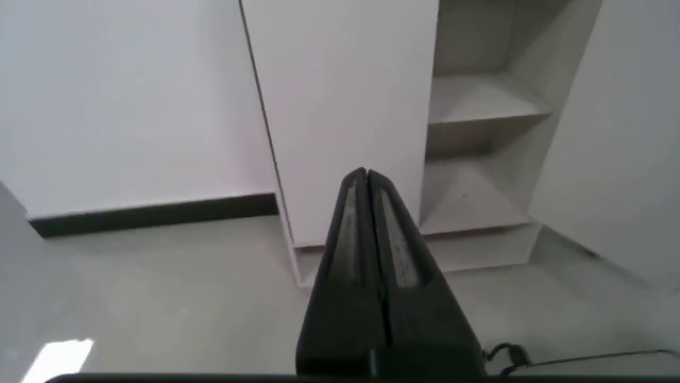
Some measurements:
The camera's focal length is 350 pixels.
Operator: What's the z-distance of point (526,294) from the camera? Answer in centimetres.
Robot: 53.4
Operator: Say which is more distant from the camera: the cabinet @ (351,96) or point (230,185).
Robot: point (230,185)
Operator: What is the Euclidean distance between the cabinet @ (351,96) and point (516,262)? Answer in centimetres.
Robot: 39.5
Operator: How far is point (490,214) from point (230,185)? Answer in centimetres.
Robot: 51.6
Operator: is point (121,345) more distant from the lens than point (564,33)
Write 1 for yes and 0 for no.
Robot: 1
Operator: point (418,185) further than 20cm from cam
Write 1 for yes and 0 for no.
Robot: 1
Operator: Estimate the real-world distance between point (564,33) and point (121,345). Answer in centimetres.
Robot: 76.5
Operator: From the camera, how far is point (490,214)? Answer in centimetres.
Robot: 60.1
